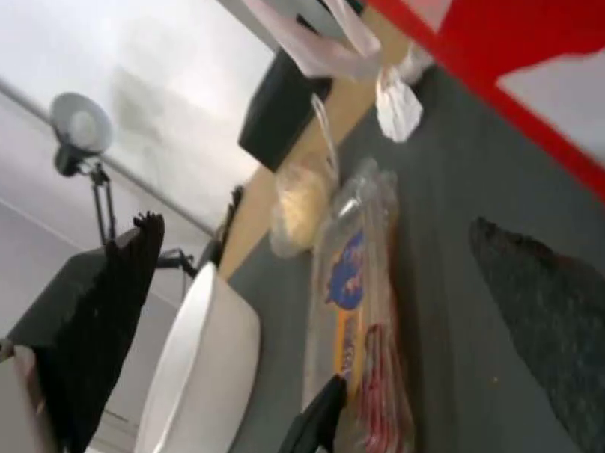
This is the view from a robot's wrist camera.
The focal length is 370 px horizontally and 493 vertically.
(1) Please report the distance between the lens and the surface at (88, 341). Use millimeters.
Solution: 80mm
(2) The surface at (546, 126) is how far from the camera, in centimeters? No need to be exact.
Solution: 12cm
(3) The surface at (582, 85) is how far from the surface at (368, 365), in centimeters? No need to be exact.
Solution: 19cm
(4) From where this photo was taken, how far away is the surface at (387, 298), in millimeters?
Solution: 281mm
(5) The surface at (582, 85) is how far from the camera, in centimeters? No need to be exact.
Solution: 10cm
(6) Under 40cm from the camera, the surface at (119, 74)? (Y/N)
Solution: N
